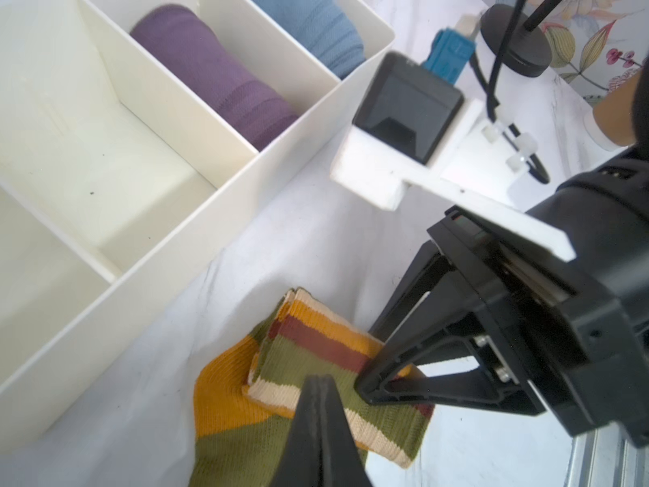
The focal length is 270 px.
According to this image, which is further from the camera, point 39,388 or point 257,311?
point 257,311

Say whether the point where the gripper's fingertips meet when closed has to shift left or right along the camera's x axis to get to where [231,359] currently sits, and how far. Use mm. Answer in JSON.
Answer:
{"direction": "left", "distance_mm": 46}

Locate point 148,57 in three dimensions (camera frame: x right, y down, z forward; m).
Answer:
(-0.081, -0.080, 0.122)

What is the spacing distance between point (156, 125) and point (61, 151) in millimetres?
54

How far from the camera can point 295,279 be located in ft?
0.595

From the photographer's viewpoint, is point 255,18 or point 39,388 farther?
point 255,18

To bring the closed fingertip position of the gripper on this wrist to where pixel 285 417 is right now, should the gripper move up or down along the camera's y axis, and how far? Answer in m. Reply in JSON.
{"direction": "down", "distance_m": 0.032}

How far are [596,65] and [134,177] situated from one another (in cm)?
65.5

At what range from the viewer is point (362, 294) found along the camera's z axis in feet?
0.634

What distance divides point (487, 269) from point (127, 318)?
5.87 inches

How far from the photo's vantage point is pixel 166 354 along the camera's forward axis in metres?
0.146

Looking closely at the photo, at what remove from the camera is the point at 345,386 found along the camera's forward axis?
14.0cm

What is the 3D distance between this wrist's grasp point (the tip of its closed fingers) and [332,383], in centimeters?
1.2

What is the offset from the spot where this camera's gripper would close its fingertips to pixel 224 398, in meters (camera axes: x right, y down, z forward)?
(-0.047, 0.023, 0.041)

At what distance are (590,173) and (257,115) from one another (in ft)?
0.519

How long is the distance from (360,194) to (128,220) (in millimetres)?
138

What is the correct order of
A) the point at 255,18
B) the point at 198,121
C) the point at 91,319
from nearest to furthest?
1. the point at 91,319
2. the point at 198,121
3. the point at 255,18

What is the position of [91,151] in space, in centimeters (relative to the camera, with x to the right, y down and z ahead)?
(-14.1, -5.2, 16.0)

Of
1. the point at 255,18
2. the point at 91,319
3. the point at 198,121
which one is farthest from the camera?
the point at 255,18

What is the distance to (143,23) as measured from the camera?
0.139 meters

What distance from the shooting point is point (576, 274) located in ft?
0.284

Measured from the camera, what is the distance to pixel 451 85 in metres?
0.091

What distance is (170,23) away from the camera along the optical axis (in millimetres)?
141

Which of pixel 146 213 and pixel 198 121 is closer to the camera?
pixel 198 121

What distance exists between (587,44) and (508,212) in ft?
1.831

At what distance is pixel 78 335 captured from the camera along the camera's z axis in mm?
89

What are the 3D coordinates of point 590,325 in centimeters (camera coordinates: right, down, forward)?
(7.5, 2.2, 7.9)
